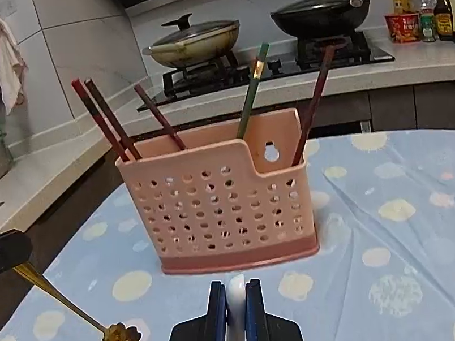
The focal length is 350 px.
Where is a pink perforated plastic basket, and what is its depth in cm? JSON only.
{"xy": [217, 205], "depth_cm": 34.2}
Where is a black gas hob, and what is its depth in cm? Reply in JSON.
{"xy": [223, 72], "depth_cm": 103.2}
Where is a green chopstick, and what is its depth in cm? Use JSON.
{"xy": [245, 118], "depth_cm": 34.4}
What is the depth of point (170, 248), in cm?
38.3
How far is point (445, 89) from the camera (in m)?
0.723
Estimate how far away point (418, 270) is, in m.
0.303
